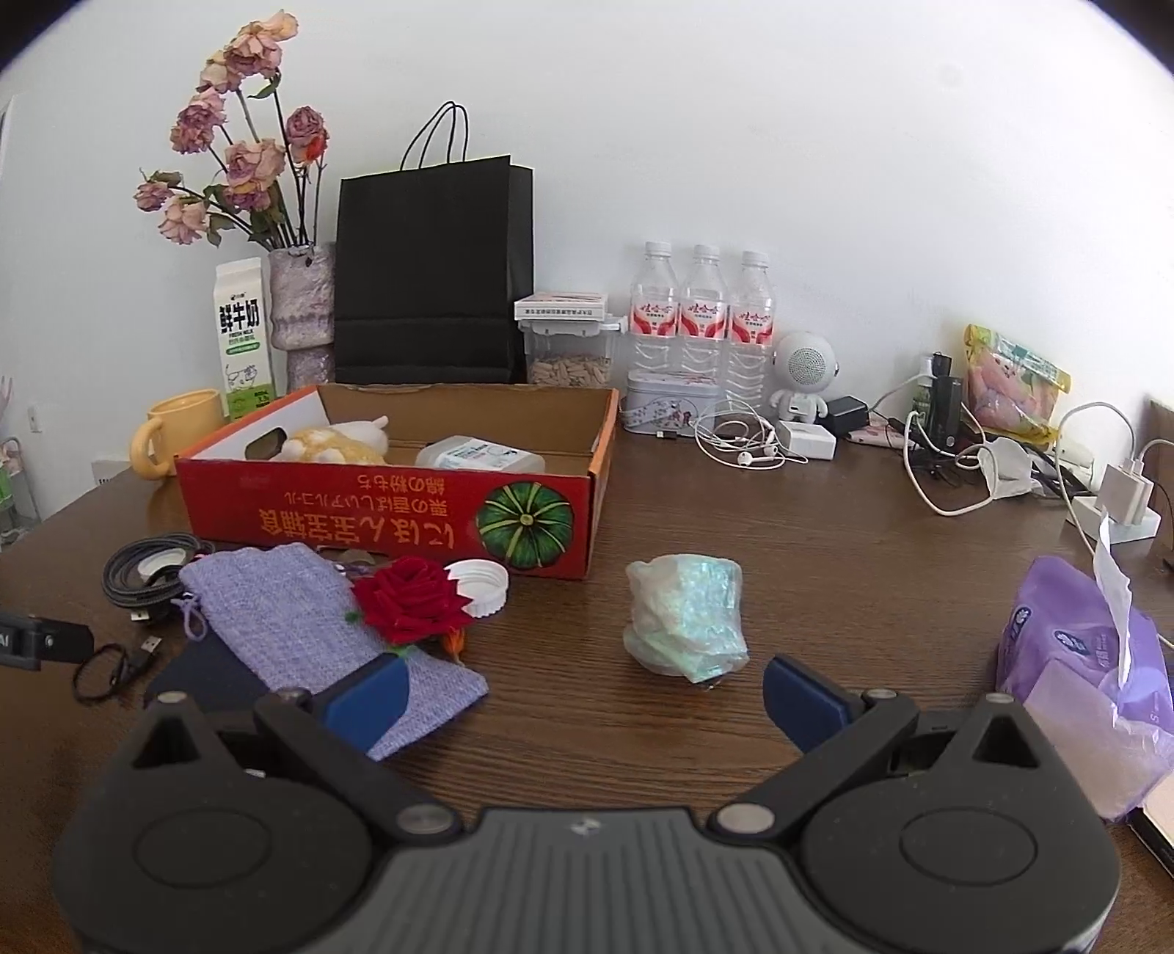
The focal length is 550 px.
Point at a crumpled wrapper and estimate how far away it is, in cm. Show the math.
Location: (687, 613)
Opposite edges: (686, 554), (686, 680)
Apparent size = 680 - 554 = 126 px
Actual size ≈ 5.7 cm
Depth = focal length × actual size / apparent size = 550 × 5.7 / 126 = 24.9 cm
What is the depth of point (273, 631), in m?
0.209
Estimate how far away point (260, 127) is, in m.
0.586
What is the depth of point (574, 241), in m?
0.650
